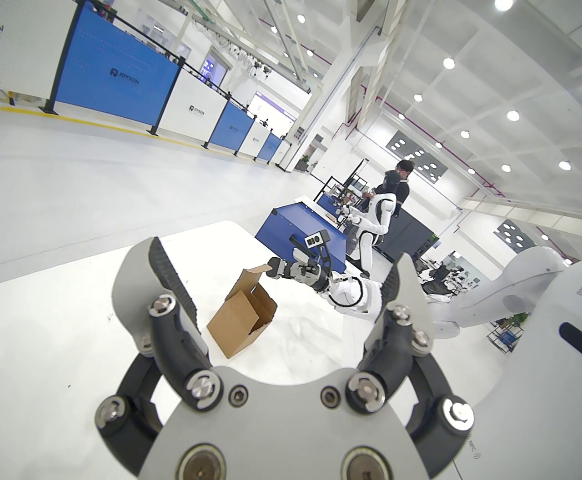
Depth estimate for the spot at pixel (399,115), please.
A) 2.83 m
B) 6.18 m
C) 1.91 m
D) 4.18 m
B
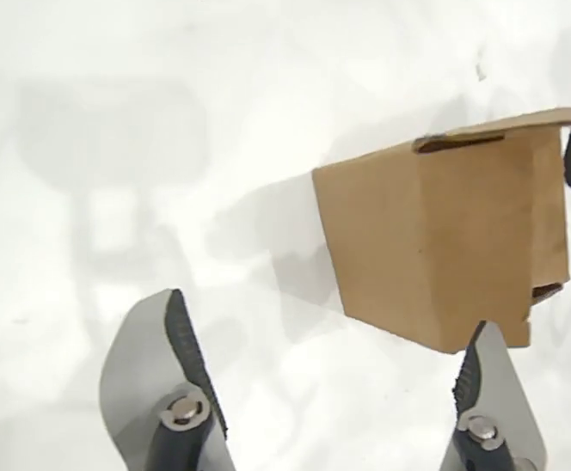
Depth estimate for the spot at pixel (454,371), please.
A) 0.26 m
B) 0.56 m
A
